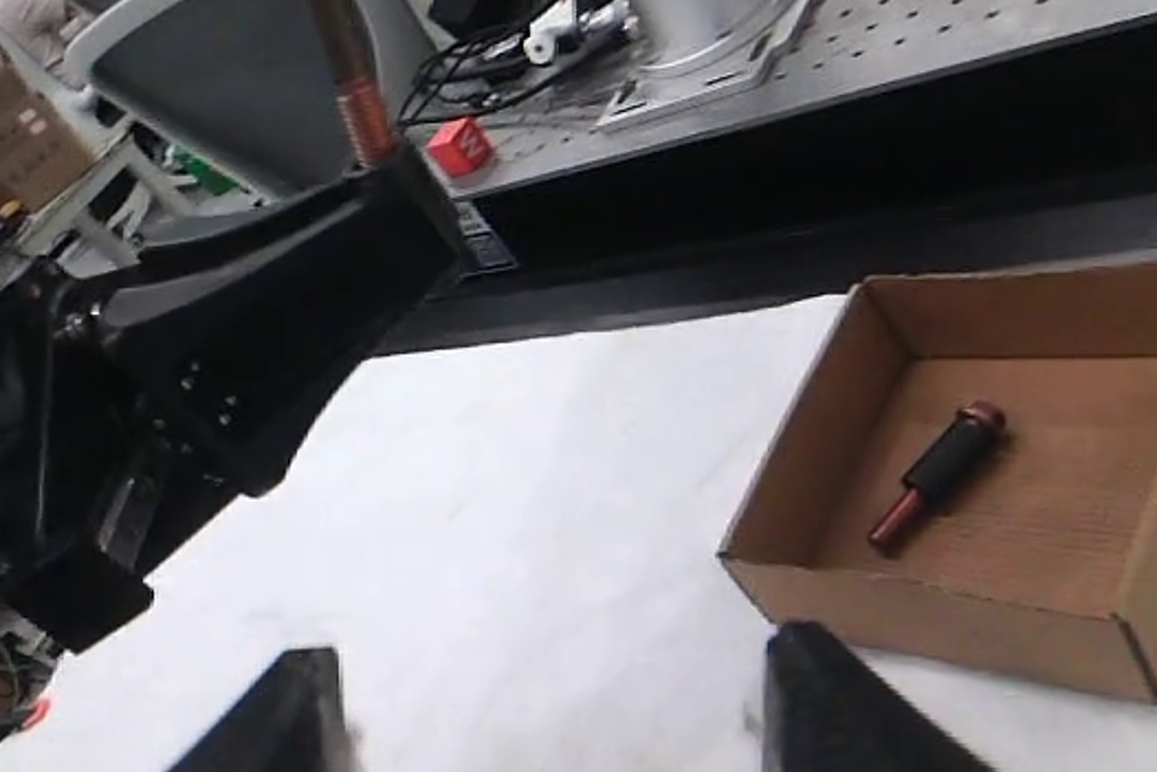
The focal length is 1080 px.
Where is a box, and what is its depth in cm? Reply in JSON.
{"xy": [1061, 570], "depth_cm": 39.8}
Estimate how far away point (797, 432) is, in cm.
45.9
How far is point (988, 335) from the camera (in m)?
0.470
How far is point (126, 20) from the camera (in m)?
1.280
